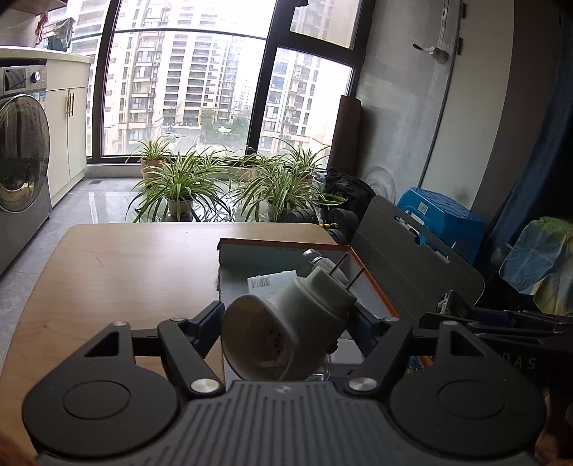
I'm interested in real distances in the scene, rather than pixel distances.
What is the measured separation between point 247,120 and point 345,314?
193.7 cm

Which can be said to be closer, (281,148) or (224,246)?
(224,246)

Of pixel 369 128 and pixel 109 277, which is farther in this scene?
pixel 369 128

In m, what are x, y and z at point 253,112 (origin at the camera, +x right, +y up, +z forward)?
(-0.233, 0.954, 1.740)

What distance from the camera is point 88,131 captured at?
1414 mm

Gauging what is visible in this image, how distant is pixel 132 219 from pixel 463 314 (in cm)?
139.5

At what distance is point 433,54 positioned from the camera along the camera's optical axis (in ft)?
3.131

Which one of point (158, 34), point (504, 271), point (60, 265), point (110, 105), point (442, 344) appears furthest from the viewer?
point (110, 105)

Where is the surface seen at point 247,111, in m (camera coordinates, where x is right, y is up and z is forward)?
(-0.277, 0.969, 1.752)

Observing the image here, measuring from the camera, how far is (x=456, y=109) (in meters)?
0.987

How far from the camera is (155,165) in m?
1.426

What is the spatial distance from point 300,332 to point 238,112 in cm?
193.8

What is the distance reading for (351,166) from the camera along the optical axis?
70.74 inches

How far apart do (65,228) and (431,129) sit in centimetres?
194.9

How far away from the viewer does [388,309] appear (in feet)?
1.134

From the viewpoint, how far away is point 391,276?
88.5cm

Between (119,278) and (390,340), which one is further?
(119,278)

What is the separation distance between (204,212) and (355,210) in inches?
30.95

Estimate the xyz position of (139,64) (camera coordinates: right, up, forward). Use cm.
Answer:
(-101.3, 124.6, 132.2)

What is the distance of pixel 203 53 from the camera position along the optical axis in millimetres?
1429

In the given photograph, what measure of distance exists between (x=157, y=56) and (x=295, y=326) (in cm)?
201.1

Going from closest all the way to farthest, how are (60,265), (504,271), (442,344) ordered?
1. (442,344)
2. (60,265)
3. (504,271)

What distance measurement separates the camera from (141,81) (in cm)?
140.0
